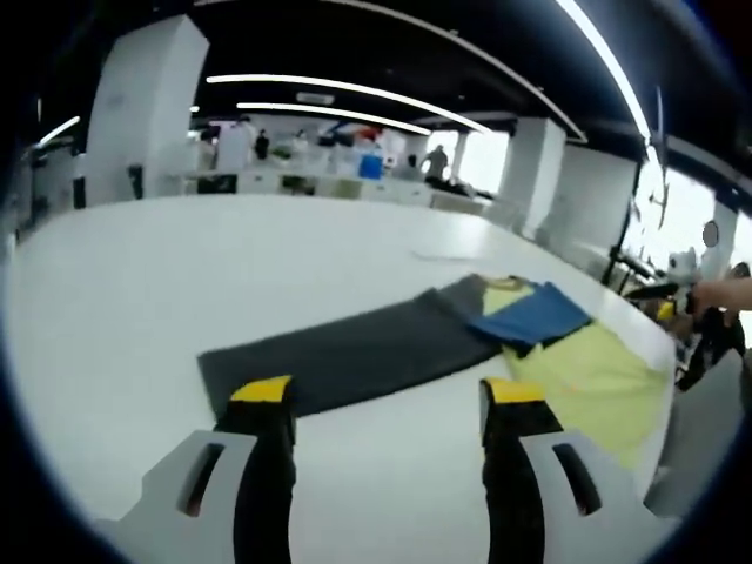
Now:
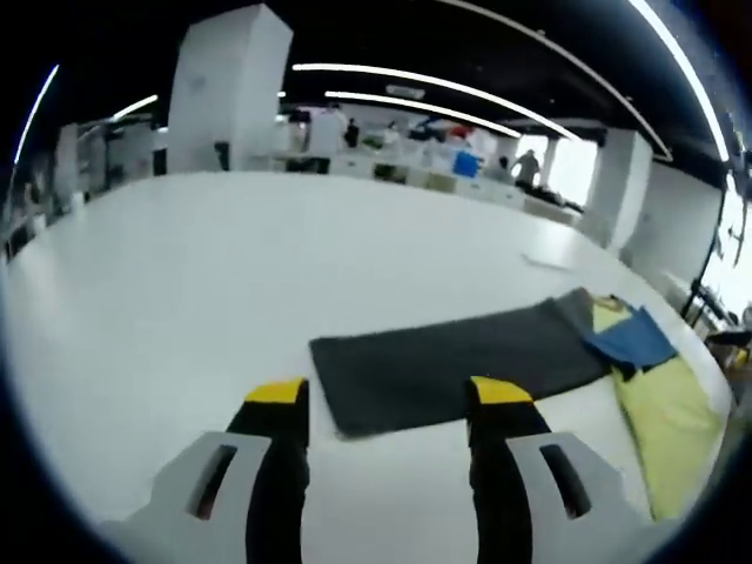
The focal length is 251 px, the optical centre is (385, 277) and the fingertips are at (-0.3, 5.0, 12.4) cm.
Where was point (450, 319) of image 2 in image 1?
[332, 319]
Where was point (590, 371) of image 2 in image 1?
[476, 354]
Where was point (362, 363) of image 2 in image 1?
[241, 370]
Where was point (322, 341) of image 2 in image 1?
[208, 354]
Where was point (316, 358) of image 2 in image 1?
[204, 370]
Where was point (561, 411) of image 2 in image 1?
[441, 396]
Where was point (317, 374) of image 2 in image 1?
[204, 383]
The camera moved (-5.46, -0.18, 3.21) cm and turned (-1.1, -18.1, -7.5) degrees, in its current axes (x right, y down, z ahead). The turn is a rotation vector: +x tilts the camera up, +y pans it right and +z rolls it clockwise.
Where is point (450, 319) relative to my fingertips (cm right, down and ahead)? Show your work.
Match in image 1: (332, 319)
Lens distortion: too large to triangulate
Estimated depth ≈ 25.1 cm
Right of the camera ≈ 6.7 cm
Down from the camera ≈ 4.3 cm
Offset = (right, down, depth) − fingertips = (6.7, 4.3, 25.1) − (-0.3, 5.0, 12.4) = (7.0, -0.7, 12.7) cm
Would the fingertips close on that exact spot? no
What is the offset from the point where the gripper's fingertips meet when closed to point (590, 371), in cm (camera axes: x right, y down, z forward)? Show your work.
Match in image 1: (476, 354)
Lens distortion: too large to triangulate
Estimated depth ≈ 19.1 cm
Right of the camera ≈ 22.6 cm
Down from the camera ≈ 10.4 cm
Offset = (right, down, depth) − fingertips = (22.6, 10.4, 19.1) − (-0.3, 5.0, 12.4) = (22.9, 5.4, 6.7) cm
Would the fingertips close on that exact spot? no
